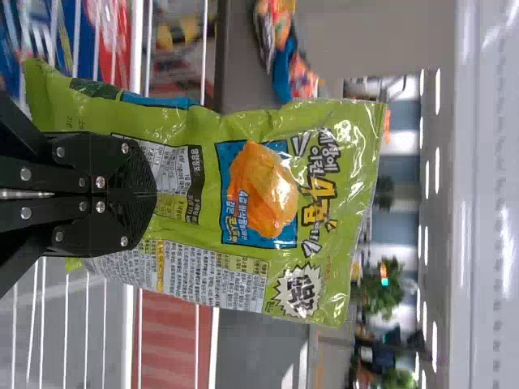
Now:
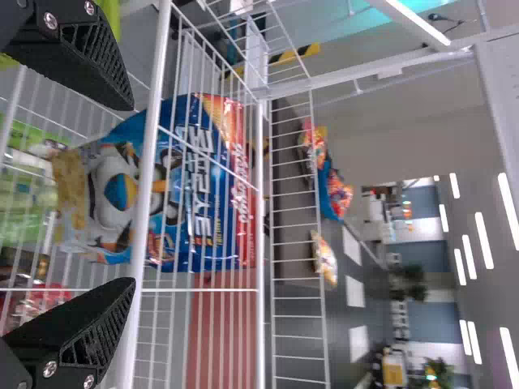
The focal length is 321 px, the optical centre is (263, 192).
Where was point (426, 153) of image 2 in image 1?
[407, 42]
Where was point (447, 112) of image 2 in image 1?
out of view
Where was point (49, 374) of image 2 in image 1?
on the gripper
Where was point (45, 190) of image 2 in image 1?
out of view
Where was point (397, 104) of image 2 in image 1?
out of view
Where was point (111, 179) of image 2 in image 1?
out of view
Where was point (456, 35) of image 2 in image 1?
out of view
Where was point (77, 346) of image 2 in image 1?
on the gripper
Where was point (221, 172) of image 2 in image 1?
out of view
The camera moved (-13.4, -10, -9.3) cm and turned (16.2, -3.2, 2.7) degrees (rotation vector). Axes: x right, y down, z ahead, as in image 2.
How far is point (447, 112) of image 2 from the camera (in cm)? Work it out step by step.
In image 1: out of view, so can't triangulate
Depth by eye ≈ 148.6 cm
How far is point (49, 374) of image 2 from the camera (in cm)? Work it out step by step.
In image 1: it moves with the camera, so can't triangulate
Depth by eye ≈ 7.6 cm
